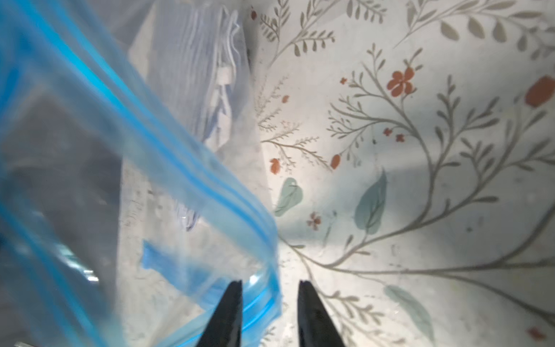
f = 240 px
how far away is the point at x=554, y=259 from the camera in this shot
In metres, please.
0.084 m

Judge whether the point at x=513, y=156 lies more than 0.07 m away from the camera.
Yes

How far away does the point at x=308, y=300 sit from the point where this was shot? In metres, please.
0.083 m

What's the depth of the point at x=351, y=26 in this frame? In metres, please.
0.138 m

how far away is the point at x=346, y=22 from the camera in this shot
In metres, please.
0.140 m

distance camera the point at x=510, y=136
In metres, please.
0.091 m

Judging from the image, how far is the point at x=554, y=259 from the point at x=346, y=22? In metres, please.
0.134 m

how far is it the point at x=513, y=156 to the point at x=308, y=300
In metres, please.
0.089 m

